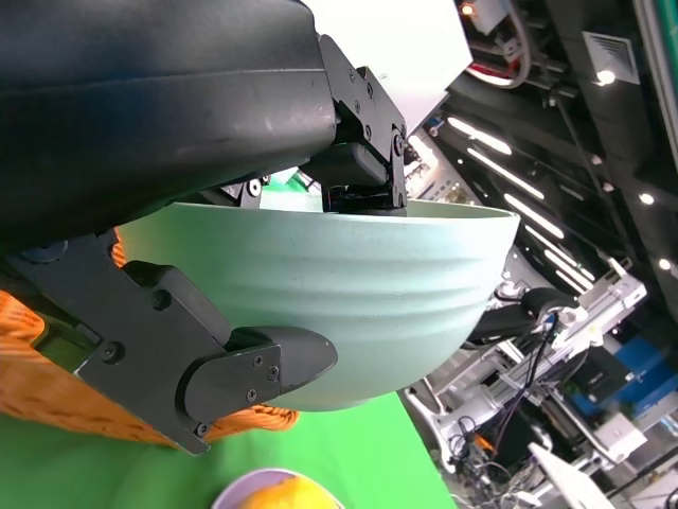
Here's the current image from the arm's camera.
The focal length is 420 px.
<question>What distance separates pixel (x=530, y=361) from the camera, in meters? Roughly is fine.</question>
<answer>Roughly 2.49 meters from the viewpoint.</answer>
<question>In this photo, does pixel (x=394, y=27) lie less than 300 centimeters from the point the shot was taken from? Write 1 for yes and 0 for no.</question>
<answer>1</answer>
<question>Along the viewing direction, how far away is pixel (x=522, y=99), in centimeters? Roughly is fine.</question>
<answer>It's roughly 551 centimeters from the lens.</answer>
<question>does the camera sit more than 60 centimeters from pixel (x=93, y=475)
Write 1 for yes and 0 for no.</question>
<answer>0</answer>
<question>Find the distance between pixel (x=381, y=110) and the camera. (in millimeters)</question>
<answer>Roughly 163 millimeters.</answer>
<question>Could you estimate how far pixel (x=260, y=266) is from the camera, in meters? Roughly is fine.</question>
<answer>Pixel (x=260, y=266) sits about 0.14 meters away.</answer>
